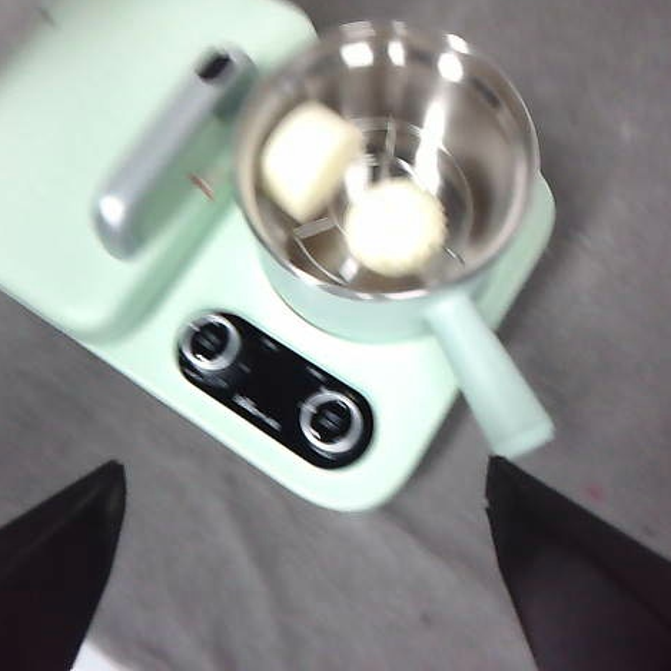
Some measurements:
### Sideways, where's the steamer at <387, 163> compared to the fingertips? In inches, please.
1.9 inches right

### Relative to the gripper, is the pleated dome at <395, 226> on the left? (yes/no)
no

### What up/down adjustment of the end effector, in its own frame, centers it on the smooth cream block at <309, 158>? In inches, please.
1.2 inches up

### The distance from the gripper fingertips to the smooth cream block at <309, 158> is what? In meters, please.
0.256 meters

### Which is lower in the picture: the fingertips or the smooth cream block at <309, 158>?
the fingertips

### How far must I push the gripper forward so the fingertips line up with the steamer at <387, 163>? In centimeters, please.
28.7 centimeters

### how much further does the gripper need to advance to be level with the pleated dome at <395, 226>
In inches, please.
9.2 inches

